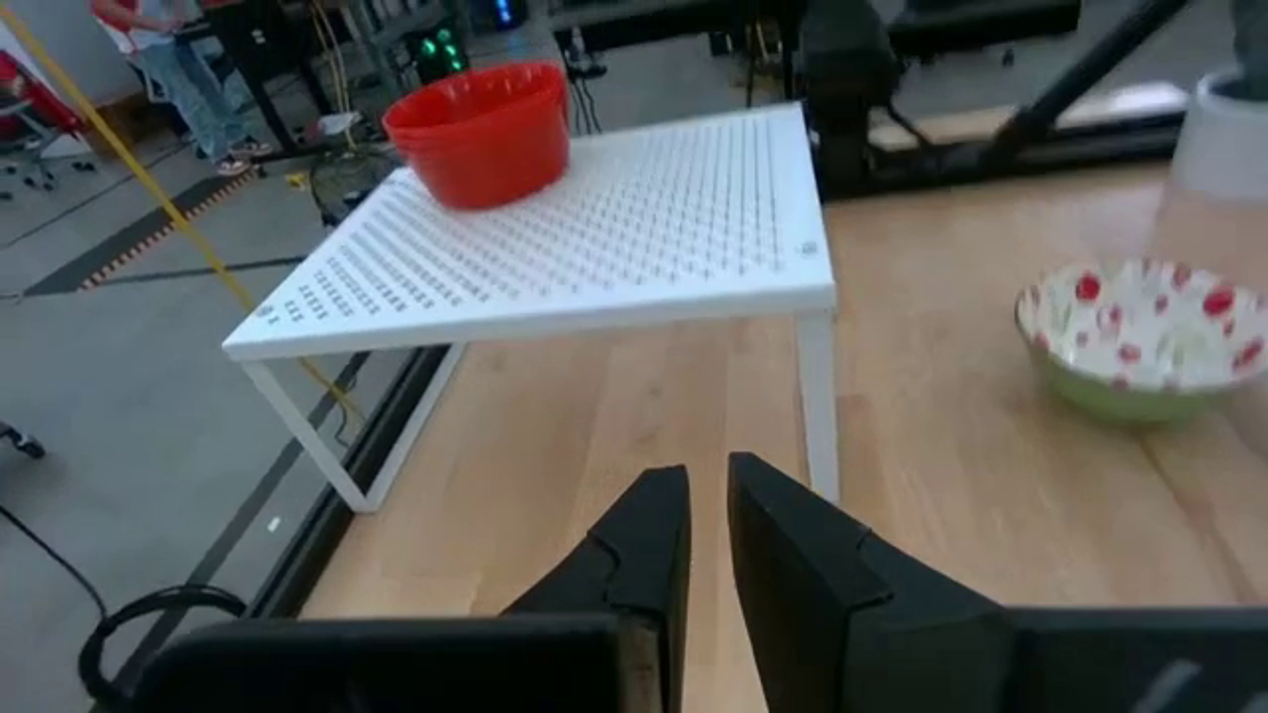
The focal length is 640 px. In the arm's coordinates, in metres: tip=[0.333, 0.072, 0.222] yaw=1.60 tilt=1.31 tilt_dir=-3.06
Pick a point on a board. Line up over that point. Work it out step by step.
Board: pixel (593, 218)
Spot straight below the gripper: below the picture
Offset right in the picture ≈ -0.050 m
Offset up in the picture ≈ 0.272 m
Picture right, in the arm's axes = (cos(yaw), sin(yaw)) = (cos(1.60), sin(1.60)) = (-0.029, 1.000)
Picture up, in the arm's axes = (-sin(yaw), cos(yaw)) = (-1.000, -0.029)
Move = offset right × picture right + offset up × picture up = -0.050 × (-0.029, 1.000) + 0.272 × (-1.000, -0.029) = (-0.271, -0.058) m
Goal = tip + move = (0.333, 0.072) + (-0.271, -0.058) = (0.062, 0.014) m
Distance to move = √((-0.271)² + (-0.058)²) = 0.277 m
Lined up to begin with (within 0.02 m)? 0.277 ≥ 0.02, so no
